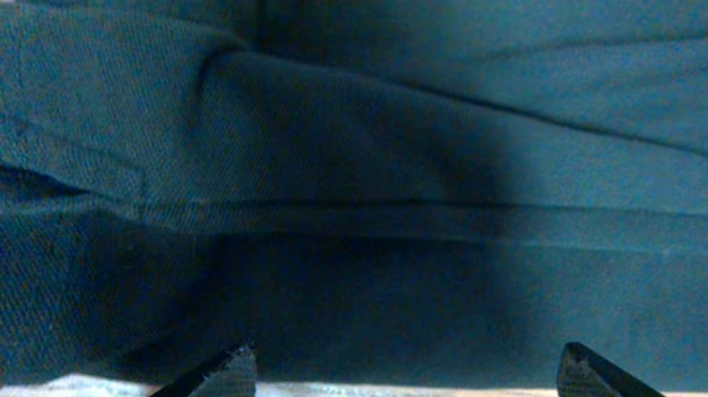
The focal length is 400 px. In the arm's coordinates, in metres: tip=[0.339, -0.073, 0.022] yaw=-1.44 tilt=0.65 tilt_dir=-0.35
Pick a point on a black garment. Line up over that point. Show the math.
Black garment: pixel (409, 189)
Going straight down, the gripper lands at: (366, 343)
Offset right in the image ≈ 0.011 m
Offset up in the image ≈ 0.047 m
Image right, in the arm's axes = (cos(yaw), sin(yaw)) = (cos(-1.44), sin(-1.44)) = (0.130, -0.991)
Image up, in the arm's axes = (-sin(yaw), cos(yaw)) = (0.991, 0.130)
Move = offset right * image right + offset up * image up = 0.011 * (0.130, -0.991) + 0.047 * (0.991, 0.130) = (0.048, -0.005) m
New position = tip + move = (0.339, -0.073) + (0.048, -0.005) = (0.387, -0.078) m
Length of the move = sqrt(0.048^2 + (-0.005)^2) = 0.048 m
Lined up before the move (within 0.02 m)? 0.048 >= 0.02, so no
